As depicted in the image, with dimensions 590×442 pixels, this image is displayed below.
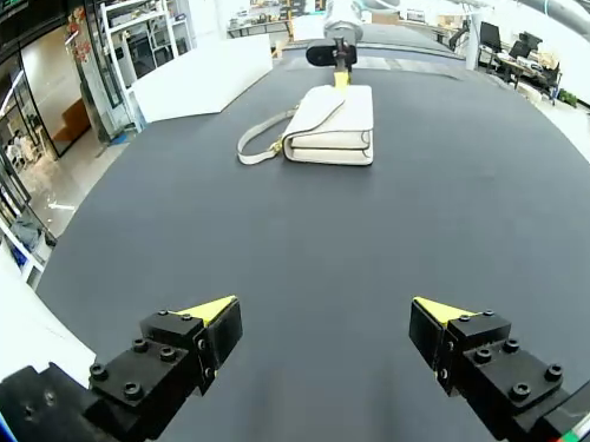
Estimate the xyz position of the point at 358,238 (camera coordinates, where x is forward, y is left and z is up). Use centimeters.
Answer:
(28.3, -7.3, -2.1)

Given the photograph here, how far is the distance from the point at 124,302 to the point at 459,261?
0.42 meters

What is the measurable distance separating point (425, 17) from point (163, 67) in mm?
4332

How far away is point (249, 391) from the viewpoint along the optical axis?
7.42 inches

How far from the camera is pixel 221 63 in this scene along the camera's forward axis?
52.0 cm

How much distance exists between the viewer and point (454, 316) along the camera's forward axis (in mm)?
75

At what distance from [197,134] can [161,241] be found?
0.30 m

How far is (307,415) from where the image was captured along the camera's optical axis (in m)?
0.17

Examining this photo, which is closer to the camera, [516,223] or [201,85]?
[516,223]

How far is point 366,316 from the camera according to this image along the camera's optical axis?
0.731 ft

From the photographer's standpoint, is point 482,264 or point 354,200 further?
point 354,200

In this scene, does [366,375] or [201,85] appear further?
[201,85]

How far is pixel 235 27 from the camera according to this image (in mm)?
3827

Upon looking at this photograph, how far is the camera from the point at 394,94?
0.55m

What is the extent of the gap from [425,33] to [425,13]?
0.40m

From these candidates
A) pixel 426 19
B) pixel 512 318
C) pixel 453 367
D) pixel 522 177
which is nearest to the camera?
pixel 453 367

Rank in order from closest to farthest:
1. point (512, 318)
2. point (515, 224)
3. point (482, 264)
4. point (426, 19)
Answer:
point (512, 318), point (482, 264), point (515, 224), point (426, 19)

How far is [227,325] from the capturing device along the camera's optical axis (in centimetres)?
10.1

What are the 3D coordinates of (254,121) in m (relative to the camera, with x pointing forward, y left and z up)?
(0.521, 0.094, 0.219)

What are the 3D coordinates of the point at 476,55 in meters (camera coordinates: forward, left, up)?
(1.241, -1.371, 1.310)

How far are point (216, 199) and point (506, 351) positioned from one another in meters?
0.37

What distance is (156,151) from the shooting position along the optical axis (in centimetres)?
51.4

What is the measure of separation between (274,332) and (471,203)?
1.012 feet
